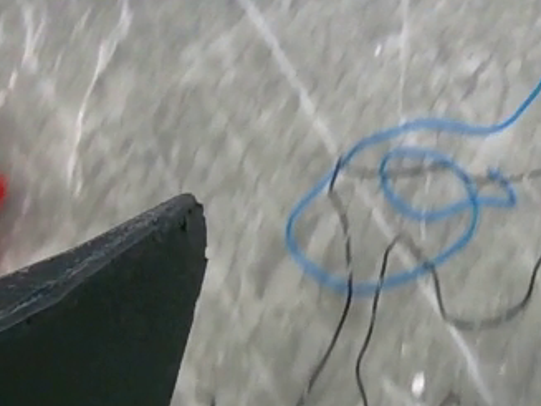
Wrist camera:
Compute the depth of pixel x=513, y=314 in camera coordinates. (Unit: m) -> approximately 0.315m
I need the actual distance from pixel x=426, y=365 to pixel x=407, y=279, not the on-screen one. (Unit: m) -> approximately 0.039m
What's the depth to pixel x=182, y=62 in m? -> approximately 0.367m
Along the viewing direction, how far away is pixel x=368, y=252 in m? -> approximately 0.327m
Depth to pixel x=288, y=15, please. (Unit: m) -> approximately 0.381m
